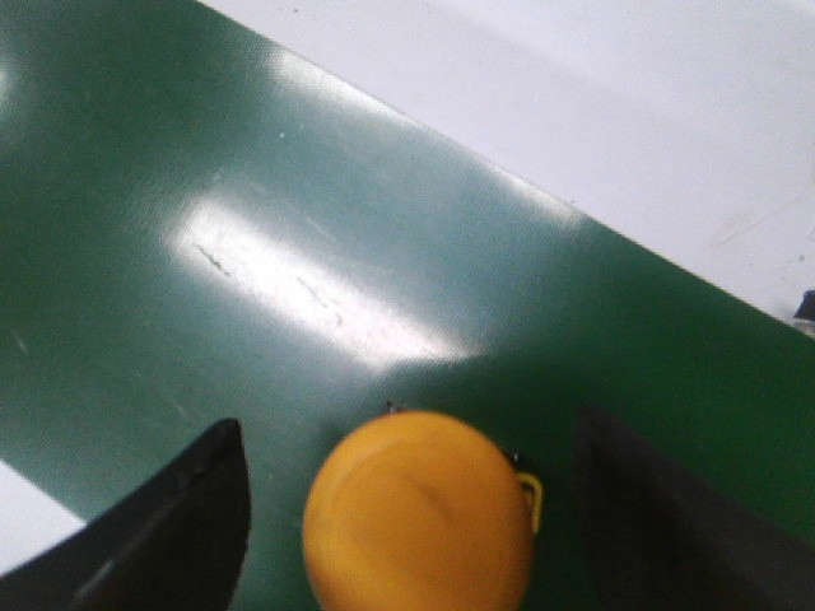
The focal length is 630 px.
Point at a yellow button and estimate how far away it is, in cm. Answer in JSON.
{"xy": [417, 518], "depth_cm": 10.5}
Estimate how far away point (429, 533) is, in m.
0.10
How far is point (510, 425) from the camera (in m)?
0.17
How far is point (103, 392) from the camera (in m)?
0.18
